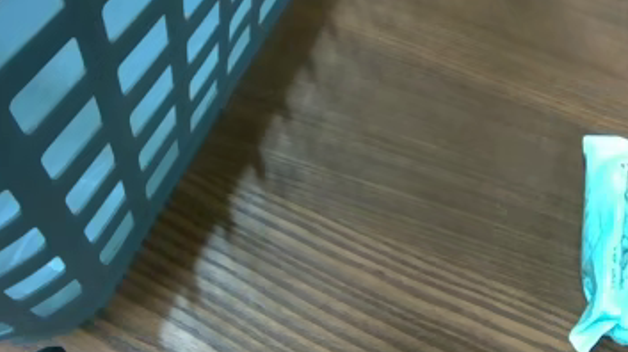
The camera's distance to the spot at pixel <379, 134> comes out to 12.7 inches.
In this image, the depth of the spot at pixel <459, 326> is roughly 10.3 inches.
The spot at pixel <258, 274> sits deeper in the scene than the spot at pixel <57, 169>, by 4.2 inches.
